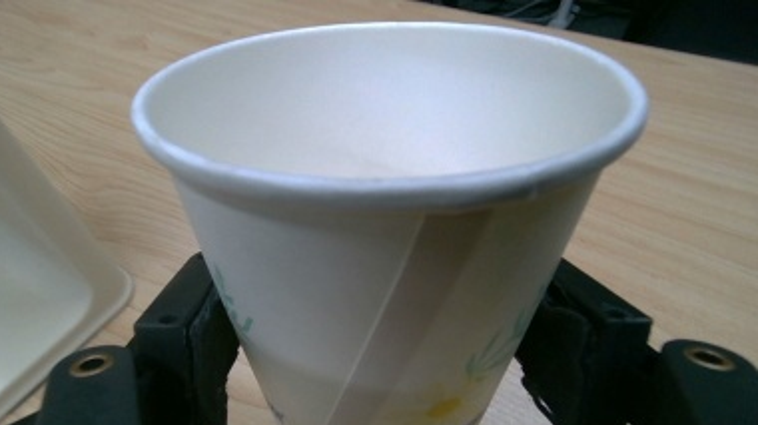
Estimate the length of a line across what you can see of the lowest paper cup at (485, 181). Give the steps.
True size ≈ 6.1 cm
Edge pixels: (228, 306), (645, 105)
Size in the image = √((645 - 228)² + (306 - 105)²) = 463 px
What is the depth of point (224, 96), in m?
0.081
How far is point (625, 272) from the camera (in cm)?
20.1
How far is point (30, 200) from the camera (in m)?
0.151
